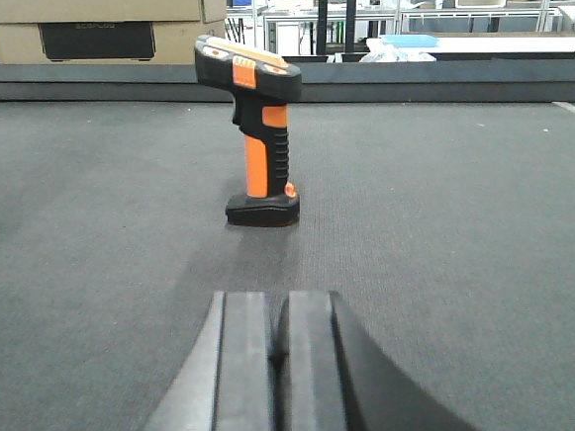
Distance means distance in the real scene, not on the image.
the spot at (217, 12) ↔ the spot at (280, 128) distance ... 27.0 in
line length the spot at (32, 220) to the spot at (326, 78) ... 26.3 in
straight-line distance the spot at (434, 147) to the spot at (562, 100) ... 15.2 in
